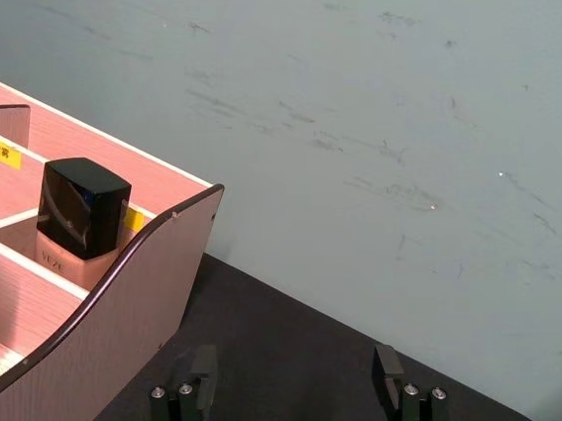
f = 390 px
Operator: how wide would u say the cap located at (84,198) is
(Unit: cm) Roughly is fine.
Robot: 4 centimeters
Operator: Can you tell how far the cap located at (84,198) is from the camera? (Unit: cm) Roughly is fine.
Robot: 19 centimeters
